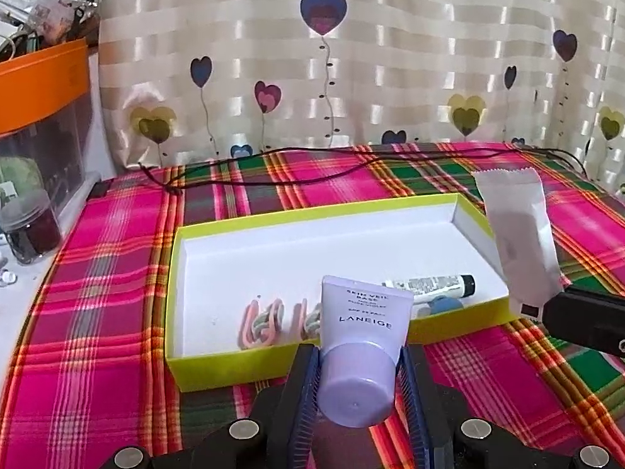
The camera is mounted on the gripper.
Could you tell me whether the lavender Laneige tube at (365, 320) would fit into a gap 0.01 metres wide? Nope
